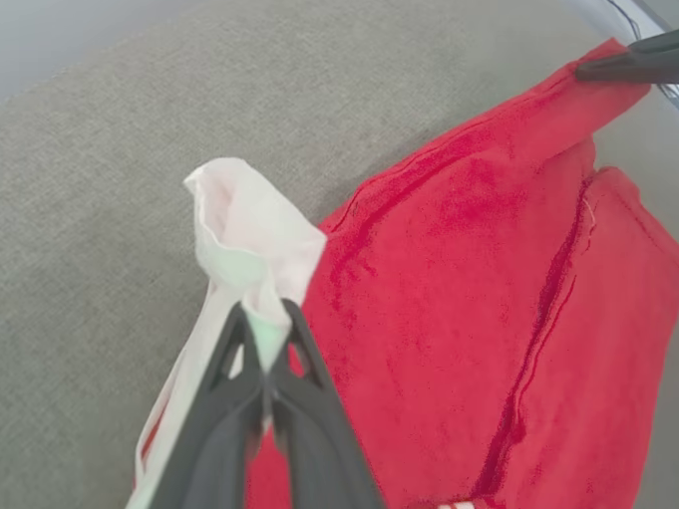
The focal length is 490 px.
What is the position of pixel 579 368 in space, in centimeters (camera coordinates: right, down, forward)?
(15.0, 7.1, 33.3)

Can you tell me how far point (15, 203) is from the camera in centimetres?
22.7

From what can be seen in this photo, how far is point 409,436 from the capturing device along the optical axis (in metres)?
0.266

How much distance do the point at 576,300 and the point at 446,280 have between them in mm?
104

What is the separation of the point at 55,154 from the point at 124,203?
48 millimetres

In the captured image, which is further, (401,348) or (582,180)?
(582,180)

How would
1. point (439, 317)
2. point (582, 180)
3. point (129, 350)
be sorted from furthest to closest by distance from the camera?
point (582, 180)
point (439, 317)
point (129, 350)

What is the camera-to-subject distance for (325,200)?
0.305m

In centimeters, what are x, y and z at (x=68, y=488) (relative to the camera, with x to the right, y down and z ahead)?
(-10.7, 9.4, 18.5)

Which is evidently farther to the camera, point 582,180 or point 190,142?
point 582,180

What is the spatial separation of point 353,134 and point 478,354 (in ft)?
0.539

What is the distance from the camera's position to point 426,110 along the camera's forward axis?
387 millimetres

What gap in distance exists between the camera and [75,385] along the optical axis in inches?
7.93

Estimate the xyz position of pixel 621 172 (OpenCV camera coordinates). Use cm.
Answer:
(24.3, -7.2, 45.5)

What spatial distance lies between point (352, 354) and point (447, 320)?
0.230 feet

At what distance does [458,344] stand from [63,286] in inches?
8.69

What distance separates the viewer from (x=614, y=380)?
346mm

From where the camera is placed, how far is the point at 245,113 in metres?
0.313

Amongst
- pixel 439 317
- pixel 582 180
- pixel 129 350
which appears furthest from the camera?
pixel 582 180

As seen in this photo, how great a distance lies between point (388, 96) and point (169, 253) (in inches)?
8.55

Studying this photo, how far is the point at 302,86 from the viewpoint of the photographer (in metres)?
0.345

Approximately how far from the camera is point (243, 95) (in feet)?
1.046
